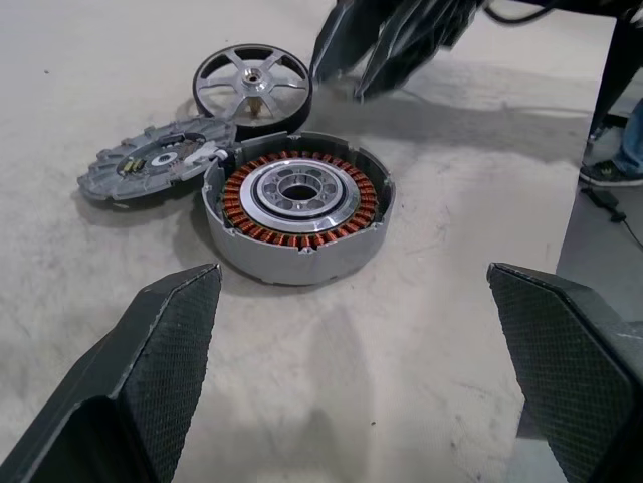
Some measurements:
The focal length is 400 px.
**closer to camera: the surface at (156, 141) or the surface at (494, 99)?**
surface at (156, 141)

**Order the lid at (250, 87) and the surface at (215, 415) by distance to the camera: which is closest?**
surface at (215, 415)

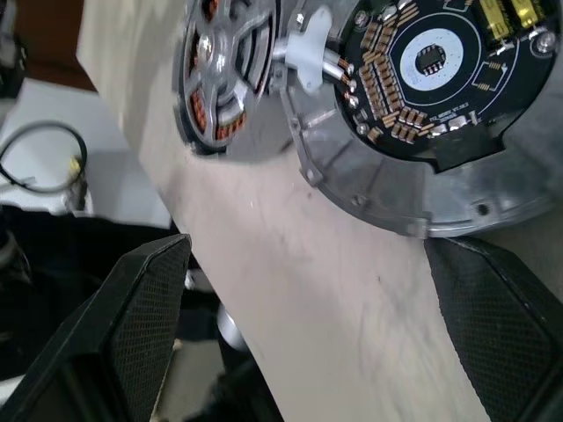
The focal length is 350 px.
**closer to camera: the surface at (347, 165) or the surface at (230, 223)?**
surface at (347, 165)

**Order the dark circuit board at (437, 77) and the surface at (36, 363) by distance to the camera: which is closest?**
surface at (36, 363)

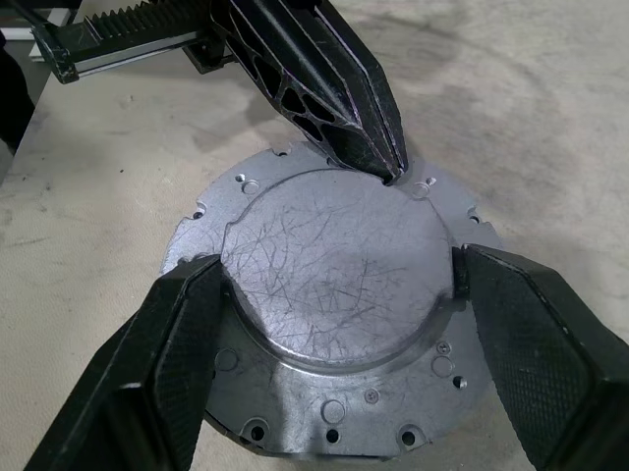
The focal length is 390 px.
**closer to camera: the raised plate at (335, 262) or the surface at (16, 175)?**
raised plate at (335, 262)

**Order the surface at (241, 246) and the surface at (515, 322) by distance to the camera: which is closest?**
surface at (515, 322)

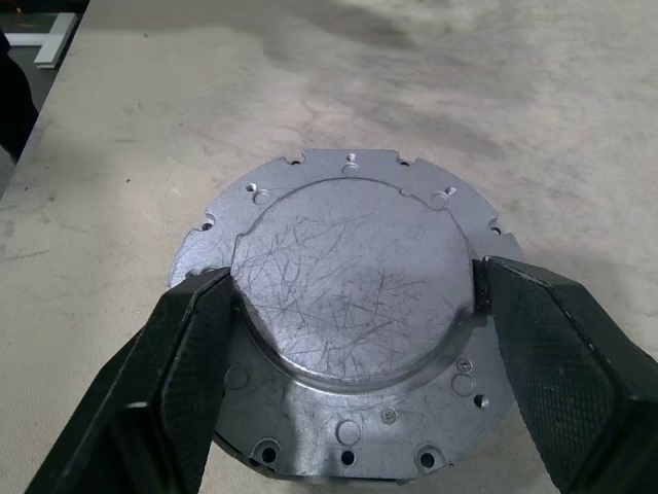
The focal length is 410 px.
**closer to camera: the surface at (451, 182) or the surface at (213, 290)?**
surface at (213, 290)

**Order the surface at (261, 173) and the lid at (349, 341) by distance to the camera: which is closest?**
lid at (349, 341)

